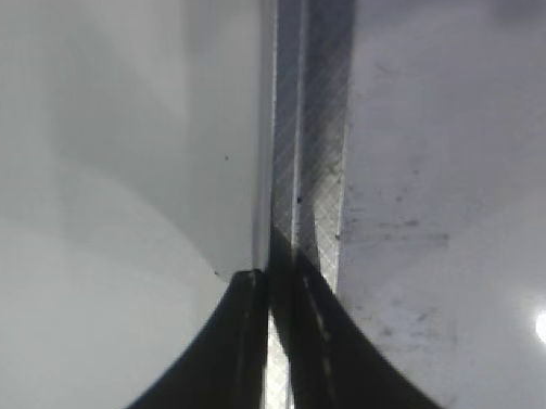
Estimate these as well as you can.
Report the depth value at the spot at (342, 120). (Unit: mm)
116 mm

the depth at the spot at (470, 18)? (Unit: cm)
11.1 cm

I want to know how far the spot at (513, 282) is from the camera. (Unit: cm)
14.0 cm

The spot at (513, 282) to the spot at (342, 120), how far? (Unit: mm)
65 mm

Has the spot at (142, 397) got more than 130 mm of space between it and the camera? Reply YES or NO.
NO

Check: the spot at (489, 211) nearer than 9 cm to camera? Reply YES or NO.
NO

